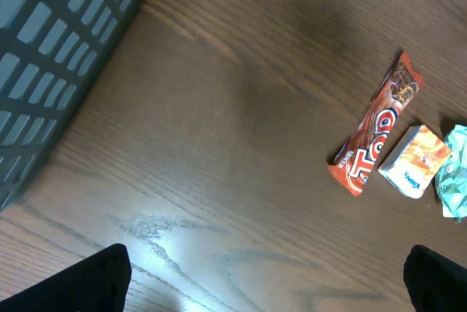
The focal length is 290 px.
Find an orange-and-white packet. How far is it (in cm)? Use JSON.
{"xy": [352, 166], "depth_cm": 33.1}
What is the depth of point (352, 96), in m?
0.36
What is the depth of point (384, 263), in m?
0.36
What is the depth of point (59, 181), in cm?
30.6
